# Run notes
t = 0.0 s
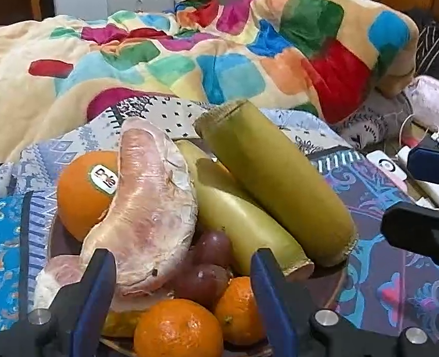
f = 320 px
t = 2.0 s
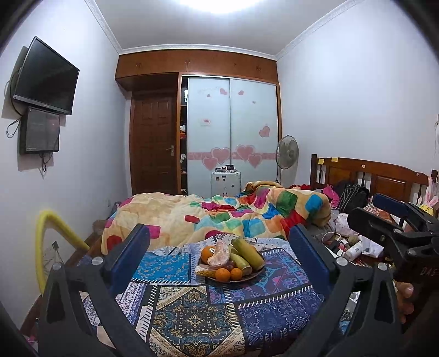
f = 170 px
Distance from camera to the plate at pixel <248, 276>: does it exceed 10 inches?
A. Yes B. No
A
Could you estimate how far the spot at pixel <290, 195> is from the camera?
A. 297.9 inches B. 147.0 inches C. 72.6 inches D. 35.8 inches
D
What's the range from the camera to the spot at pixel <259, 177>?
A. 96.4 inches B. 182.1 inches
A
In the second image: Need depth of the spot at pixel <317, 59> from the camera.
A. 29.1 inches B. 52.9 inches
B
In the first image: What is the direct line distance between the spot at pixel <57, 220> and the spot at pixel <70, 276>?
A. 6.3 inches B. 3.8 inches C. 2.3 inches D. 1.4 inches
C
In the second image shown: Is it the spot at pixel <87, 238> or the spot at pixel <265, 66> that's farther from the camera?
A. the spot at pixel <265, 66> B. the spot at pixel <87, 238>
A
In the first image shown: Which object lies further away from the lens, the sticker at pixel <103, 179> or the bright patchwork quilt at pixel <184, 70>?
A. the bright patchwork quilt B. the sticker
A
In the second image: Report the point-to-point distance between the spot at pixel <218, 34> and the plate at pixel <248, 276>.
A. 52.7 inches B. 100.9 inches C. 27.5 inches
B
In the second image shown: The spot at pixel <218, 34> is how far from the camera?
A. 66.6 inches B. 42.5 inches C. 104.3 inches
A
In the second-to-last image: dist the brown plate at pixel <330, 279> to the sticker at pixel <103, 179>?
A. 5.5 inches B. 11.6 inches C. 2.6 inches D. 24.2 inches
A
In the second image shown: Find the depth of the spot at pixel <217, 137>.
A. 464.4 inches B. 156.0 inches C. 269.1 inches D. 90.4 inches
D
